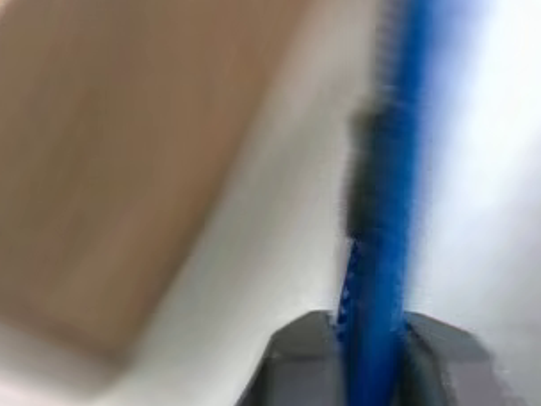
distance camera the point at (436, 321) Estimated at 99 mm.
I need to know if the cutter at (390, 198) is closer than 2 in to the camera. no
